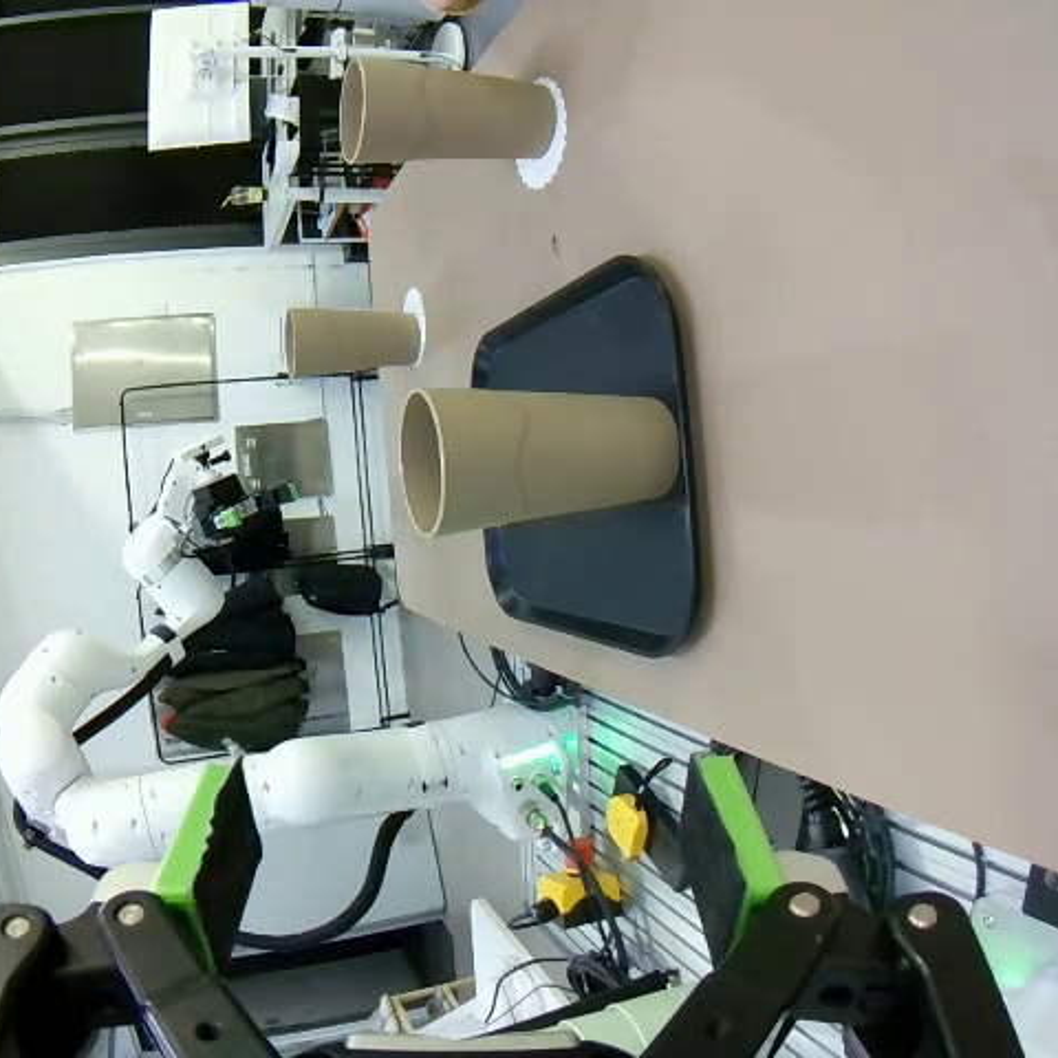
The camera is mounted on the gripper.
Operator: Before I pick it up, is the cup at pixel <490, 457> wider than 6 inches?
[1] Yes
[2] No
Robot: 2
Operator: What's the distance from my viewpoint to the black tray at pixel <611, 578>?
[1] 105.9 inches
[2] 63.6 inches
[3] 38.2 inches
[4] 22.9 inches
Robot: 4
Operator: camera to the cup at pixel <490, 457> distance pls
[1] 32.4 inches
[2] 16.8 inches
Robot: 2
